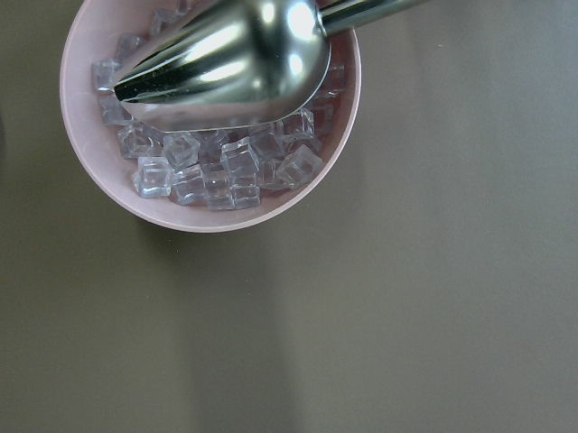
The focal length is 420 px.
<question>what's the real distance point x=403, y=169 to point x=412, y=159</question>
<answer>roughly 0.5 inches</answer>
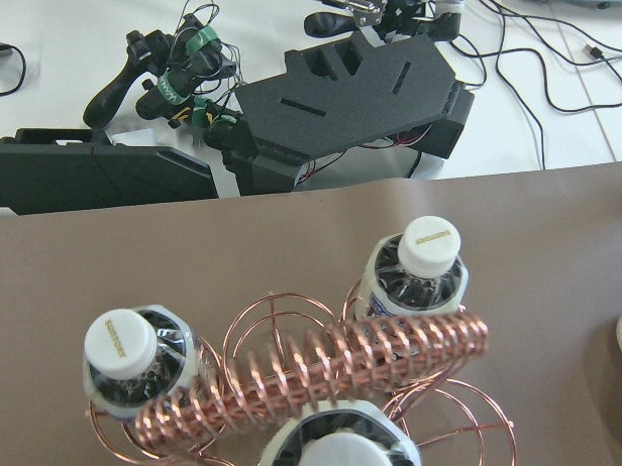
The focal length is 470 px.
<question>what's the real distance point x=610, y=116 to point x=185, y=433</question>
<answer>roughly 28.4 inches</answer>
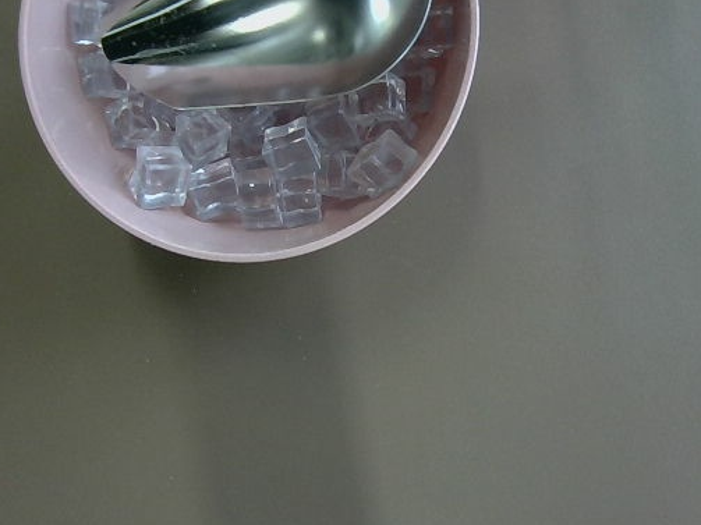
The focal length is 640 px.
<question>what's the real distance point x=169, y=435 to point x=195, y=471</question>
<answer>roughly 1.0 inches</answer>
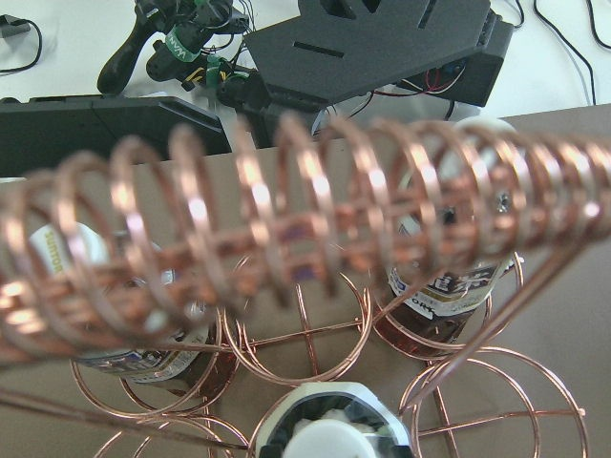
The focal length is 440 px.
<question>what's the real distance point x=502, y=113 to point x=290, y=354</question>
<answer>roughly 15.8 inches</answer>
